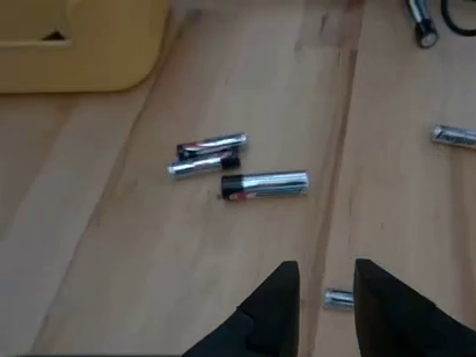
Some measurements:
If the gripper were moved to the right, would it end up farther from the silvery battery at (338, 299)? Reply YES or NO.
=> NO
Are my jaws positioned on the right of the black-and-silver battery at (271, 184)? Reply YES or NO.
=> YES
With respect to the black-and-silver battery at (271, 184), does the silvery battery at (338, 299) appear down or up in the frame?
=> down
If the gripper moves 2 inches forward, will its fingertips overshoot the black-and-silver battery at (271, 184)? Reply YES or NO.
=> NO
